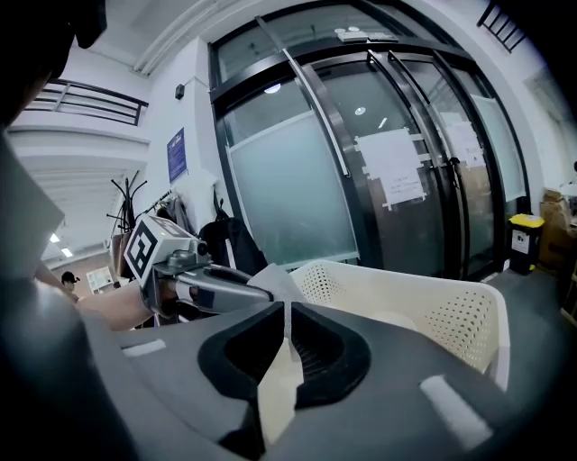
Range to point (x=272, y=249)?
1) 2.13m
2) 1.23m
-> 2
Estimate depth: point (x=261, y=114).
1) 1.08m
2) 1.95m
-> 1
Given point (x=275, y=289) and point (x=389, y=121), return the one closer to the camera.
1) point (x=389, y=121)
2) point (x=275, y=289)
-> 2
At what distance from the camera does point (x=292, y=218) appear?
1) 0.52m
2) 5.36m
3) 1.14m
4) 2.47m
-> 3
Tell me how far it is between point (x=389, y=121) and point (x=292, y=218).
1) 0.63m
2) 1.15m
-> 2
